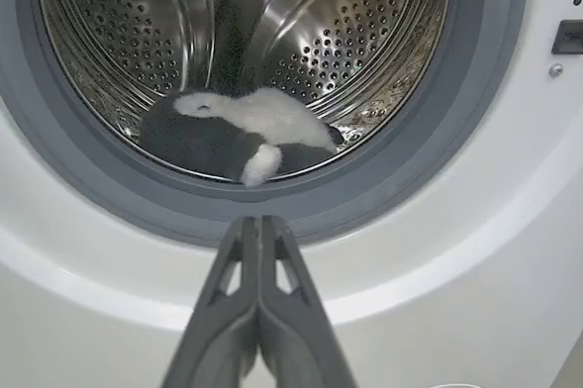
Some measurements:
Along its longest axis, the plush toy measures nineteen centimetres.
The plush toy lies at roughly forty-seven centimetres from the camera.
